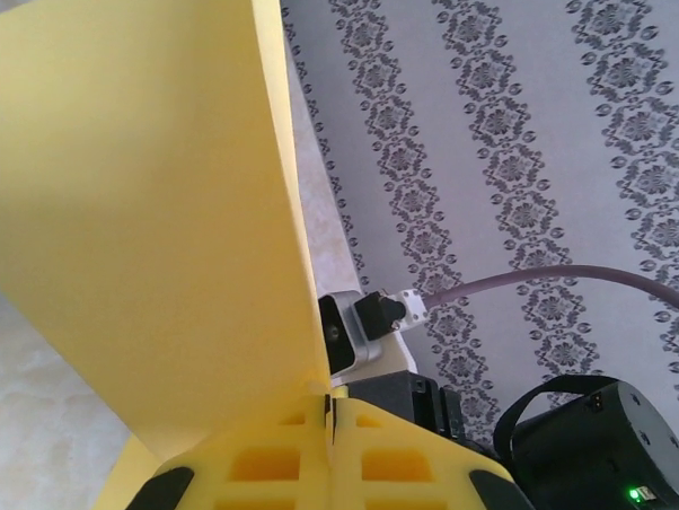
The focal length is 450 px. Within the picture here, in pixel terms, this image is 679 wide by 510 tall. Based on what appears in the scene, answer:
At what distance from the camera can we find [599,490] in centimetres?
19.6

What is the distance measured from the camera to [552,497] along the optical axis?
208 millimetres

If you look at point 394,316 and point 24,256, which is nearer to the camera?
point 24,256

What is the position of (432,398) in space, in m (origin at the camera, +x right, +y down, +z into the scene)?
(0.039, 0.060, 0.185)

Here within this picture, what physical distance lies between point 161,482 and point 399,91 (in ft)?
2.00

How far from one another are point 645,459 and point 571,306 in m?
0.39

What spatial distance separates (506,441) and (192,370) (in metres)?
0.19

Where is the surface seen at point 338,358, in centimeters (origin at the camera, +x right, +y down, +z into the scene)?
(0.0, 5.6, 23.9)

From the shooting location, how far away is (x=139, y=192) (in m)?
0.09

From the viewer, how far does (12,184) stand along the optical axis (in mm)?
83

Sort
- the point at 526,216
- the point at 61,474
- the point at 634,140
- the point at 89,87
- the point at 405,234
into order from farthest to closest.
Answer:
the point at 405,234
the point at 526,216
the point at 634,140
the point at 61,474
the point at 89,87

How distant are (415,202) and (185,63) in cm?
55.8

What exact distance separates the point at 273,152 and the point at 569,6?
560mm

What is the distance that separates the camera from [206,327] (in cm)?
10.2

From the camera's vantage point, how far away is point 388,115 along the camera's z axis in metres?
0.62

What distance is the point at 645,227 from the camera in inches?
19.51

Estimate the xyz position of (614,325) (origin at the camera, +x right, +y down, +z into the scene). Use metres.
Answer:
(0.322, 0.083, 0.524)

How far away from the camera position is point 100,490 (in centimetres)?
25.0

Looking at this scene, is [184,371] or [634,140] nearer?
[184,371]

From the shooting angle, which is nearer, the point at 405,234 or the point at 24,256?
the point at 24,256

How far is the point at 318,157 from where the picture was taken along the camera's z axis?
570mm

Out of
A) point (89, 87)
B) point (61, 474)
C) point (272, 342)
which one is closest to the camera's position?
point (89, 87)

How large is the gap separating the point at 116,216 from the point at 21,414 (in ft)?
0.68
